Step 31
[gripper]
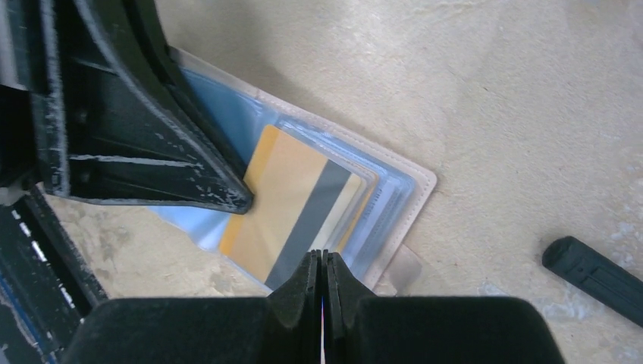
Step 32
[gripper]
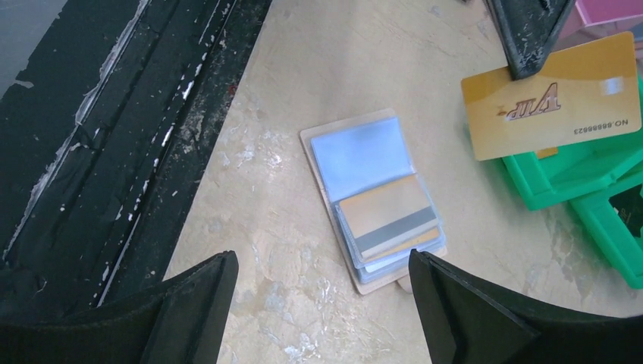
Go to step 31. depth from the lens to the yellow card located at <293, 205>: 16.6 centimetres
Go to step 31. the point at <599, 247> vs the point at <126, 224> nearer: the point at <599, 247>
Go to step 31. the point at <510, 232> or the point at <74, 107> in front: the point at <74, 107>
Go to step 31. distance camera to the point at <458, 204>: 16.7 centimetres
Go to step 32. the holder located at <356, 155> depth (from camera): 31.1 centimetres
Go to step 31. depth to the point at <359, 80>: 17.2 centimetres
